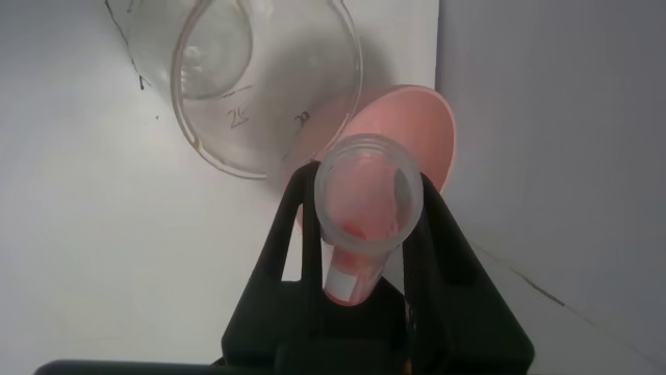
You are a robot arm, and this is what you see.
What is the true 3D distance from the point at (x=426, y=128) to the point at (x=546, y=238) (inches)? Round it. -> 7
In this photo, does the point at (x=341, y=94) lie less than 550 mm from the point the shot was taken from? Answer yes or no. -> Yes.
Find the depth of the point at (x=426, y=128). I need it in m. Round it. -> 0.28
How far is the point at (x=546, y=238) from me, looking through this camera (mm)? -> 332
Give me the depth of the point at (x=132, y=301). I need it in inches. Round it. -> 10
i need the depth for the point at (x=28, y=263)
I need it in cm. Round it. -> 20
